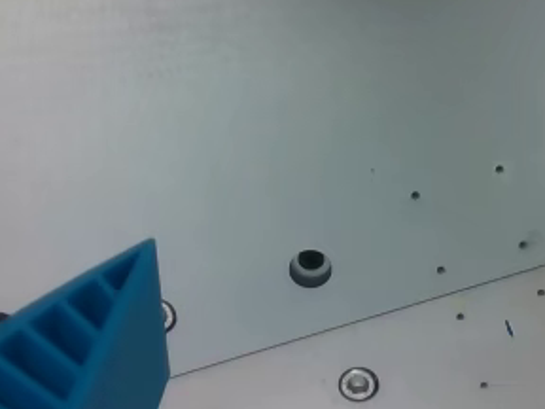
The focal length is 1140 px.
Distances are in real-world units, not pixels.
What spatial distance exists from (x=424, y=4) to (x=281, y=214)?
0.102 meters

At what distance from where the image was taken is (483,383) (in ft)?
1.580

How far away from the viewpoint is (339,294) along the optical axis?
0.469 m

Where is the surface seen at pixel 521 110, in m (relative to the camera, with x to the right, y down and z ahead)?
(0.096, -0.036, 0.434)

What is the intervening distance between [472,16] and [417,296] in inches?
4.68

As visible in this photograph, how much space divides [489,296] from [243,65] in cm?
13.9

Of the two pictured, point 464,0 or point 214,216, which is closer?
point 464,0

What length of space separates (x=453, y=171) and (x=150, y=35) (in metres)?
0.127

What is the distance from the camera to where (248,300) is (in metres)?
0.473

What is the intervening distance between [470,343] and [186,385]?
121 millimetres

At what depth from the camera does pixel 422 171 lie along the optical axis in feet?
1.463

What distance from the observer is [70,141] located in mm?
450

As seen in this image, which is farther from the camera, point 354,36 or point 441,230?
point 441,230

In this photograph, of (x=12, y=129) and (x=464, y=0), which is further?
(x=12, y=129)

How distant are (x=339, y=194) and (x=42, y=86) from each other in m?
0.120

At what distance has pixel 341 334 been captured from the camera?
1.563ft

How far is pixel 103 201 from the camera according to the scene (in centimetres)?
45.9

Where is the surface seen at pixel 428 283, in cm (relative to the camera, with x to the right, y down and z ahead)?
(6.4, 3.2, 46.5)

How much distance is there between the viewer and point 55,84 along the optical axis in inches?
17.40

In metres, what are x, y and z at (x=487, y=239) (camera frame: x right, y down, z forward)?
(0.086, 0.014, 0.456)

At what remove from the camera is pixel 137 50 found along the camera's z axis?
434 mm
